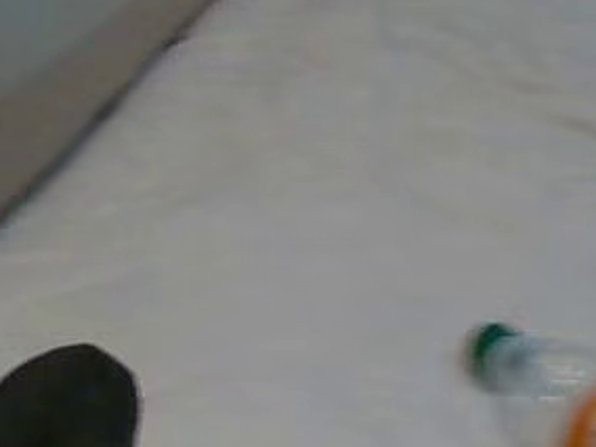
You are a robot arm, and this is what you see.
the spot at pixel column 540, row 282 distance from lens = 52.6 centimeters
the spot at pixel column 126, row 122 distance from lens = 79.8 centimeters
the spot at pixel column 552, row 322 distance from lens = 48.6 centimeters
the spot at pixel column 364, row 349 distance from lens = 47.3 centimeters
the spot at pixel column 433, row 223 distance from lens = 59.8 centimeters
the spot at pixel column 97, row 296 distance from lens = 53.2 centimeters
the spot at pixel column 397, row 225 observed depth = 59.7 centimeters
